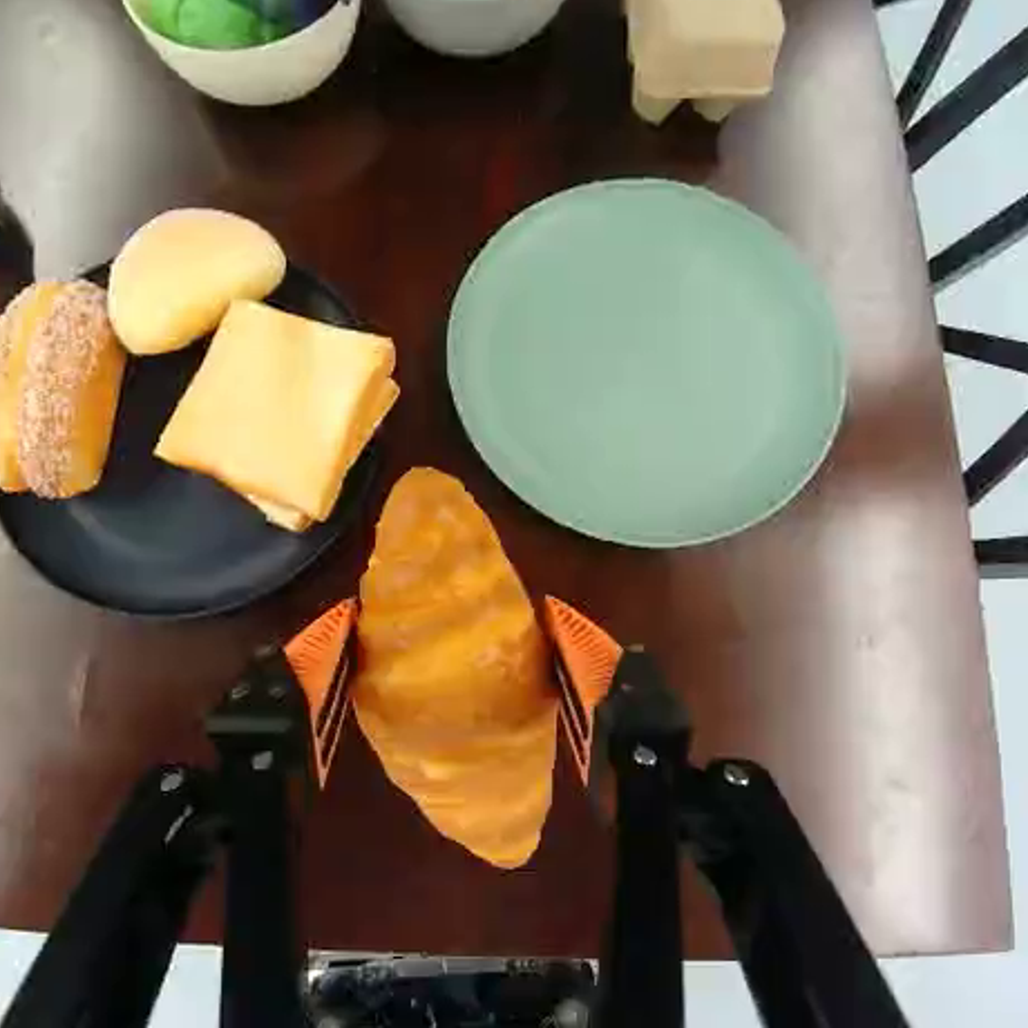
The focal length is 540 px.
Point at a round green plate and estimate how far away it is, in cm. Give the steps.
Position in the image: (649, 369)
Opposite edges: (448, 363), (843, 363)
Span in pixels = 843 − 448 = 395 px
Actual span ≈ 25.6 cm
Depth = focal length × actual span ÷ span in pixels = 540 × 25.6 ÷ 395 = 35.0 cm
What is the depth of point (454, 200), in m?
0.386
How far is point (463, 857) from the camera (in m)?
0.305
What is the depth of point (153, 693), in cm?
32.4
